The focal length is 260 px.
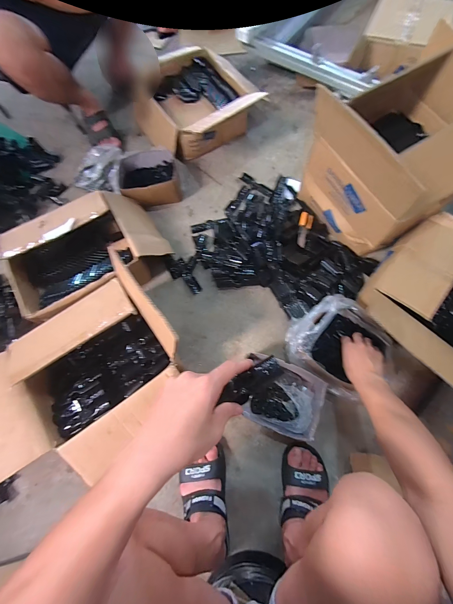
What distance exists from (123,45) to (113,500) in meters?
1.443

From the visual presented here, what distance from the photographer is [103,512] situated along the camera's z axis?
0.229m

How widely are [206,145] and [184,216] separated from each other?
0.288 meters

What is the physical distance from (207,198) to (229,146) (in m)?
0.248

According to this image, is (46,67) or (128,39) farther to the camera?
(128,39)

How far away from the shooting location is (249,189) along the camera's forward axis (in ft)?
3.031

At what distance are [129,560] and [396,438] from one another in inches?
15.22

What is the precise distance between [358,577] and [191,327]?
1.960 feet

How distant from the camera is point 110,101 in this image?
3.559ft

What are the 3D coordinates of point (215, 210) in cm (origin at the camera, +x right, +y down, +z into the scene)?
(-3.7, -31.3, 90.5)

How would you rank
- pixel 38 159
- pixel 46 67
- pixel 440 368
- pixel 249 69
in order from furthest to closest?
pixel 249 69 > pixel 38 159 > pixel 46 67 > pixel 440 368

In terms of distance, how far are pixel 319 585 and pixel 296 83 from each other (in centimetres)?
141.3

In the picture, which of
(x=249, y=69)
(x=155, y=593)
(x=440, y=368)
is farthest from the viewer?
(x=249, y=69)

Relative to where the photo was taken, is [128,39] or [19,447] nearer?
[19,447]

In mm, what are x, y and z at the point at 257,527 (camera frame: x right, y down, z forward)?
(73, 528, 620)

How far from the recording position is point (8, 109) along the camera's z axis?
3.542 ft

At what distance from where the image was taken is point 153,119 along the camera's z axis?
939 mm

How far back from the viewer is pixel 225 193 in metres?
0.951

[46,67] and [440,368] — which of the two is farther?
[46,67]

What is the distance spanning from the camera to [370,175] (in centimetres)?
57.7

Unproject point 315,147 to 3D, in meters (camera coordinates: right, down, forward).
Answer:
(0.236, -0.407, 0.697)

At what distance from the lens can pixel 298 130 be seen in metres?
0.999

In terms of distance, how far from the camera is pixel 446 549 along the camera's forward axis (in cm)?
28.3
